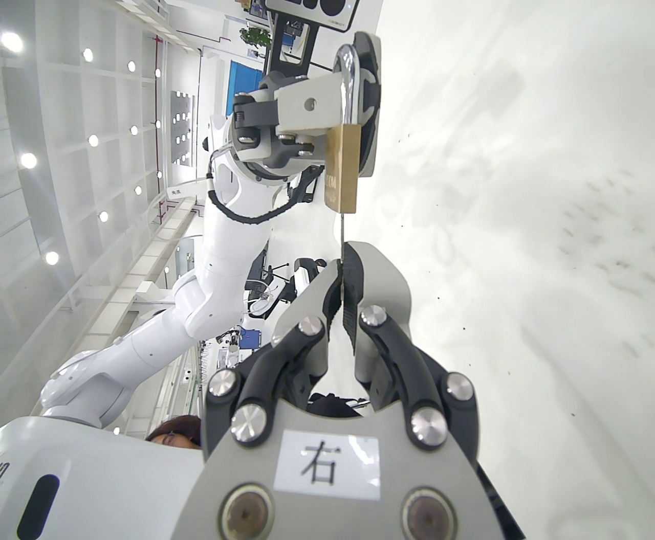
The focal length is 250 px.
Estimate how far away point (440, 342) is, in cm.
26.2
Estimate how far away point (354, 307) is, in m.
0.105
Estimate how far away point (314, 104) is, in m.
0.109
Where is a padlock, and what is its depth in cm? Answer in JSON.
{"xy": [340, 171], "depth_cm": 9.7}
